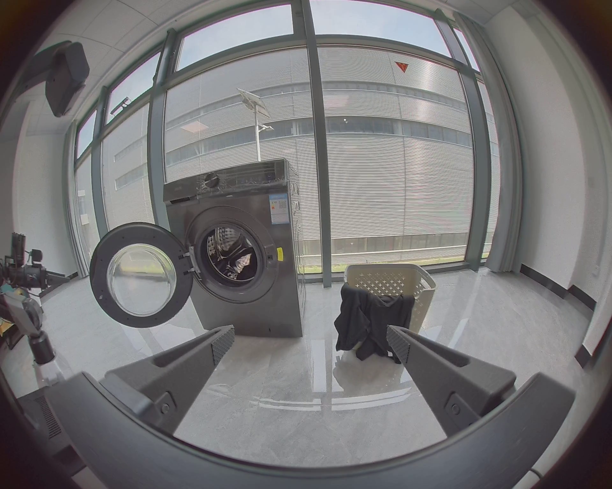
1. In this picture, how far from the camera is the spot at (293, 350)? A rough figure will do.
Its depth is about 717 mm.
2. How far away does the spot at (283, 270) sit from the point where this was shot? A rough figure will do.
Somewhere near 667 mm.
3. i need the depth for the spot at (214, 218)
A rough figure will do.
Roughly 621 mm.
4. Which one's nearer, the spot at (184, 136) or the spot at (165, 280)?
That's the spot at (165, 280).
